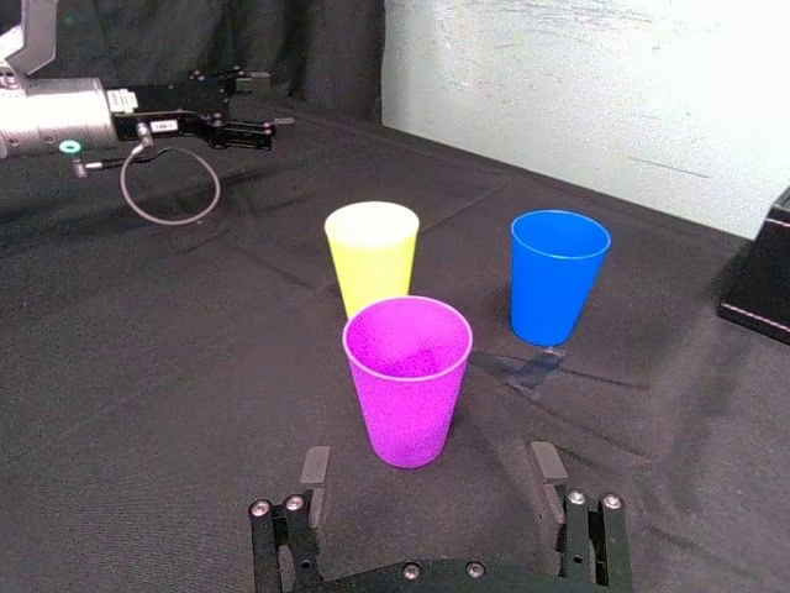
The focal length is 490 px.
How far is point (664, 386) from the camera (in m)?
0.32
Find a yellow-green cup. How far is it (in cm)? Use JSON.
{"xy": [390, 229], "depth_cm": 35.7}
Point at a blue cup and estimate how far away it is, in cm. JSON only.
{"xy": [561, 246], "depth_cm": 35.8}
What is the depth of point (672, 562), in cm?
23.3
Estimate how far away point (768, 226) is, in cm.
32.7
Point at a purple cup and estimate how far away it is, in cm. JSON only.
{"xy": [407, 345], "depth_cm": 28.5}
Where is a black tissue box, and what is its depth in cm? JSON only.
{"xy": [756, 302], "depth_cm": 35.4}
